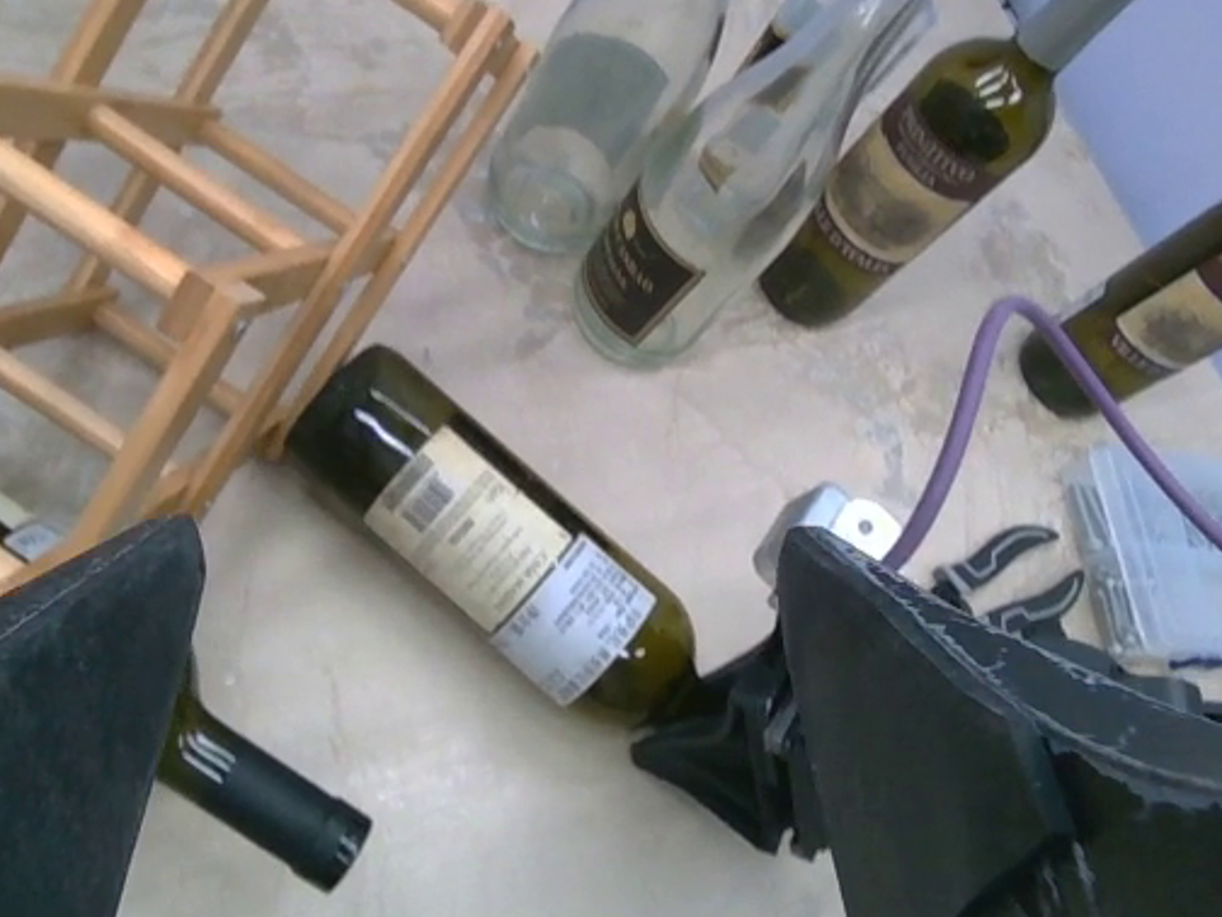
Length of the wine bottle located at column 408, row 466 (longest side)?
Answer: 217 millimetres
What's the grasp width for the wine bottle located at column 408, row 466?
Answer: 63 millimetres
